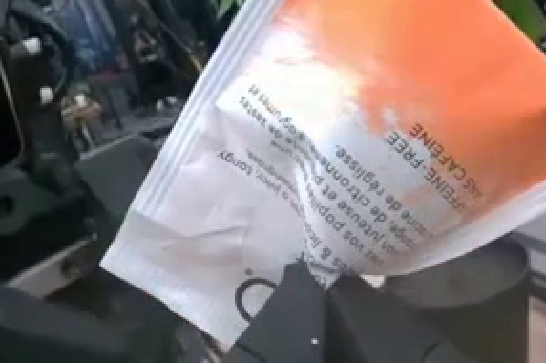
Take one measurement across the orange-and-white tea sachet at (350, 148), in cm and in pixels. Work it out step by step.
Actual size ≈ 7.8 cm
Opposite edges: (187, 317), (491, 3)
Apparent size = √((491 - 187)² + (317 - 3)²) = 437 px
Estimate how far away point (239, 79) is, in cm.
10.7
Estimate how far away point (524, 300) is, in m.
0.484
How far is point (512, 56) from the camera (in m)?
0.094
